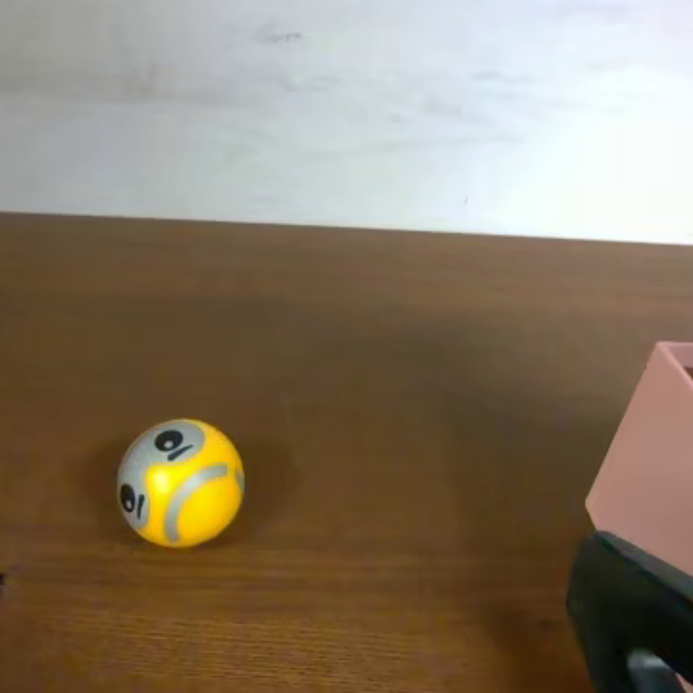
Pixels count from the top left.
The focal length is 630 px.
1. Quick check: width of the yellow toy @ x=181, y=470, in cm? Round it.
6 cm
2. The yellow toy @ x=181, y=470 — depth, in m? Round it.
0.27 m
